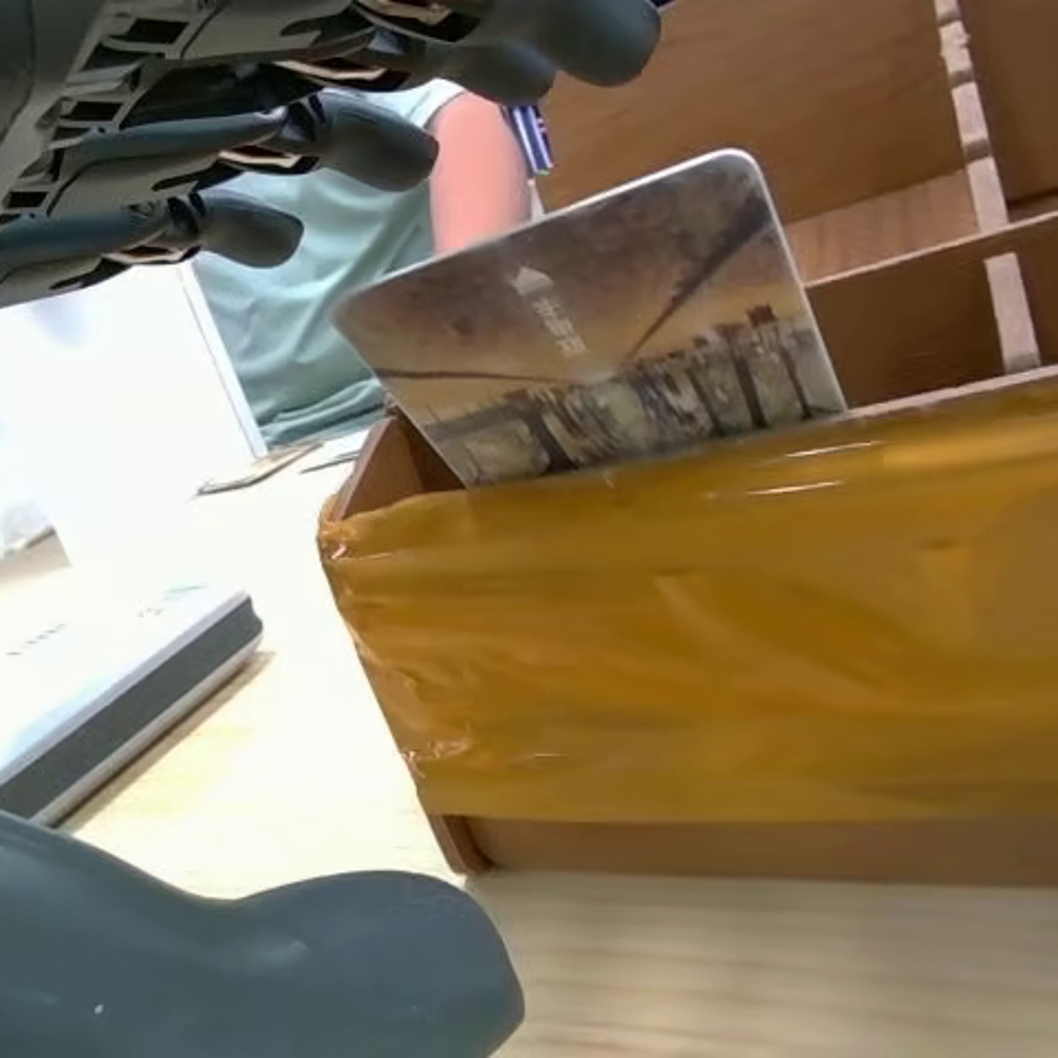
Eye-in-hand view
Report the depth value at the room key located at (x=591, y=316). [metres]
about 0.110 metres
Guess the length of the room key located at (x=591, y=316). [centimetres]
about 5.2 centimetres
